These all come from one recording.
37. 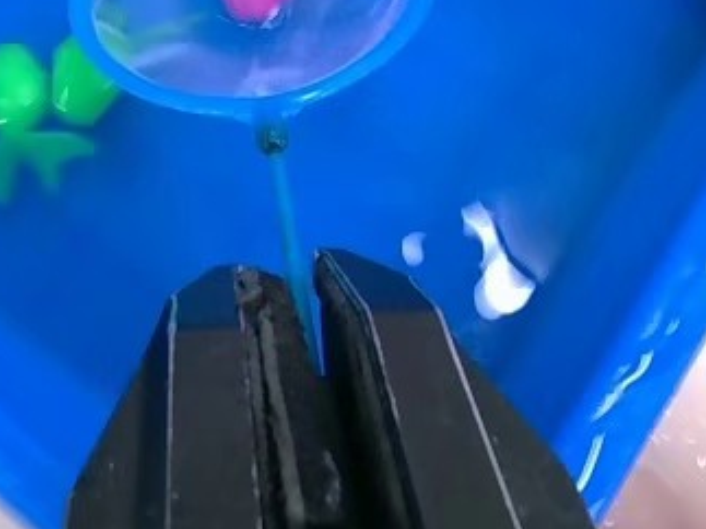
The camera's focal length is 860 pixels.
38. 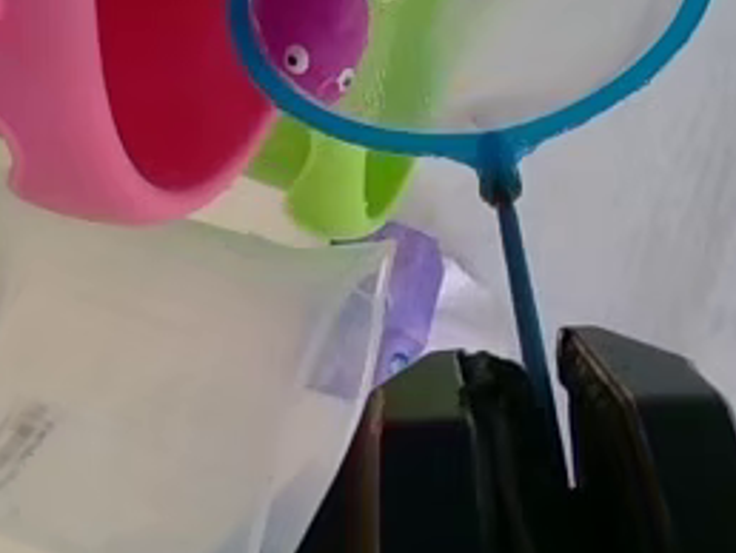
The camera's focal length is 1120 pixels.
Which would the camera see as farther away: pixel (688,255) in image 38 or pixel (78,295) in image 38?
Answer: Pixel (688,255) in image 38
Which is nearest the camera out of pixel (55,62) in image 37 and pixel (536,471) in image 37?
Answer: Pixel (536,471) in image 37
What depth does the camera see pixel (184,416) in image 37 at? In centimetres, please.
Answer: Approximately 6.4 cm
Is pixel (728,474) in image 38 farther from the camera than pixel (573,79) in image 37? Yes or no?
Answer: No
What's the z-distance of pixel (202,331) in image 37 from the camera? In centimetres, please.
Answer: Approximately 7.3 cm
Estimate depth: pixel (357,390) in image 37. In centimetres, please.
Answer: Approximately 7.1 cm
